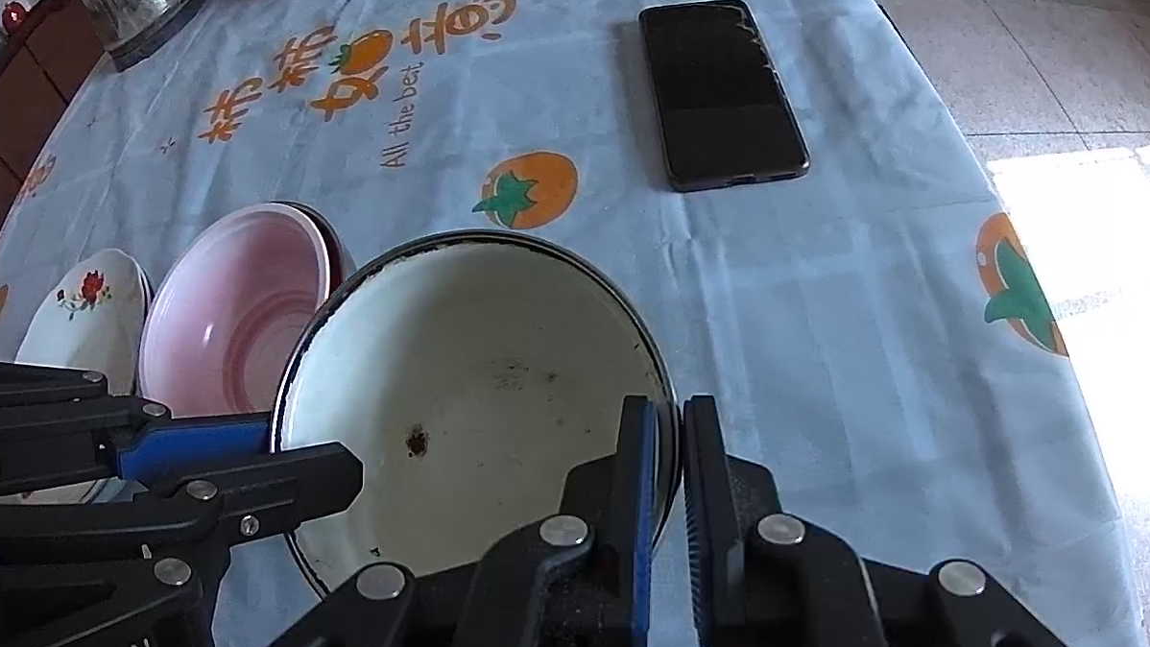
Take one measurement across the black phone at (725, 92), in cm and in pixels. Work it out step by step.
True size ≈ 7.6 cm
Edge pixels: (655, 105), (781, 82)
Size in pixels = √((781 − 655)² + (105 − 82)²) = 128 px
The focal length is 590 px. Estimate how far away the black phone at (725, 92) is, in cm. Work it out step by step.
Distance from the camera = focal length × true size / size in pixels = 590 × 7.6 / 128 = 35.0 cm
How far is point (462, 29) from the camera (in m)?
0.403
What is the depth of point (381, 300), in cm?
15.4
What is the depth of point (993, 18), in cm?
172.3
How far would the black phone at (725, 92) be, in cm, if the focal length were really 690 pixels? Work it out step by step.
Distance from the camera = focal length × true size / size in pixels = 690 × 7.6 / 128 = 41.0 cm
